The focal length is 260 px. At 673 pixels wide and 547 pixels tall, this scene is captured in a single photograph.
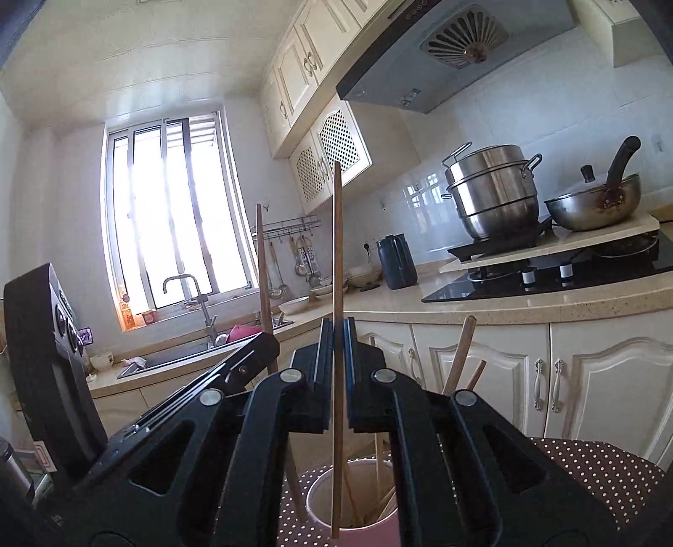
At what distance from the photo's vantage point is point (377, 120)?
3.600 feet

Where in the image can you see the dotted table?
(597,476)

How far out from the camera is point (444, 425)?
0.06m

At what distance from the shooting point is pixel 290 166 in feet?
5.60

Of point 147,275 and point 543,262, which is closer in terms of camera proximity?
point 543,262

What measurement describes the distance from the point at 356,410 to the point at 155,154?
77.16 inches

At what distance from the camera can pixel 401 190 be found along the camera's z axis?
1378 millimetres

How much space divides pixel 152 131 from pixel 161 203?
61.1cm

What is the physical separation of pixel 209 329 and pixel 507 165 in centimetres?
140.4

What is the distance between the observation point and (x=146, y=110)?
1.23m

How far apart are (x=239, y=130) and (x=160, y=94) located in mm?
671

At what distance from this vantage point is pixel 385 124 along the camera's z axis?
111.5 centimetres

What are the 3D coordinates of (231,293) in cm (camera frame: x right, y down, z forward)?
(-63.9, 19.6, 147.7)

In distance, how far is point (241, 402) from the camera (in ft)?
0.23

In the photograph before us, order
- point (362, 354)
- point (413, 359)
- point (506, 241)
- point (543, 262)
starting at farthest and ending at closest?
point (413, 359) → point (506, 241) → point (543, 262) → point (362, 354)

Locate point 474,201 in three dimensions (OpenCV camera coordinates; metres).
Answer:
(0.386, -0.166, 0.645)

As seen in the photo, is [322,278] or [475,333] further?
[322,278]

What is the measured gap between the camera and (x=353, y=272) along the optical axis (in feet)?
5.30
